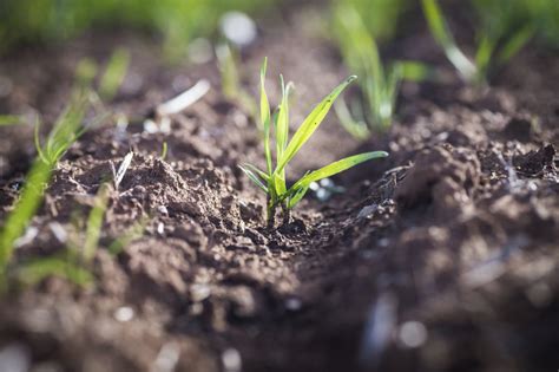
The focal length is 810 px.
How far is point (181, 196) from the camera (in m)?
0.463
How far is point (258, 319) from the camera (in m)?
0.403
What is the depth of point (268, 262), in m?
0.437
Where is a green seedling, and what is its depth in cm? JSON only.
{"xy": [291, 149], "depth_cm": 45.4}
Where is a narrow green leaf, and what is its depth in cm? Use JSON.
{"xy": [265, 117], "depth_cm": 45.9}
